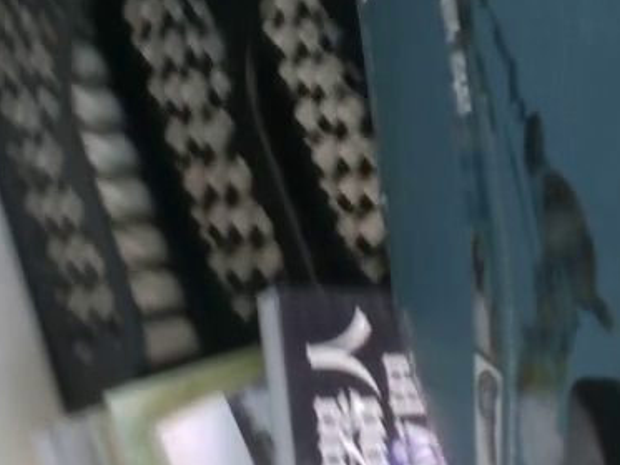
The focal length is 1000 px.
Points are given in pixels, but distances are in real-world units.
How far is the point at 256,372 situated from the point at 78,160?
11.4cm

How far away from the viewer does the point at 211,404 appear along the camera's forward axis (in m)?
0.379

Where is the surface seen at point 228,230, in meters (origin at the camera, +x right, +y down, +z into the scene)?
(-0.037, -0.001, 0.451)

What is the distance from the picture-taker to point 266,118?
44.2 cm

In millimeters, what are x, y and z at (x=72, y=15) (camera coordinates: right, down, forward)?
(-92, -84, 385)

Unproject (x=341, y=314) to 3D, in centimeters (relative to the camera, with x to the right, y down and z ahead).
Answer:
(1.3, 3.3, 39.9)

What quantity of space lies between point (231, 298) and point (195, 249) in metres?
0.029

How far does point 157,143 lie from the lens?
464mm

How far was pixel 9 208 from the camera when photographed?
0.481 m

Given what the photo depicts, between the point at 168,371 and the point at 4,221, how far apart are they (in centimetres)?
13.5

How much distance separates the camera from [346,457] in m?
0.381

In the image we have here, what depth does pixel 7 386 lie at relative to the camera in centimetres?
47.3

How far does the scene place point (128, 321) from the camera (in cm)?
40.6

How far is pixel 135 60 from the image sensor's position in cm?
46.8

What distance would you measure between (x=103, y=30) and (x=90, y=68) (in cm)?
2.4

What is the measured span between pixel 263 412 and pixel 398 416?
2.18 inches

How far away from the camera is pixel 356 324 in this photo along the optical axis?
0.401 meters

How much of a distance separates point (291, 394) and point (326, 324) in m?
0.033
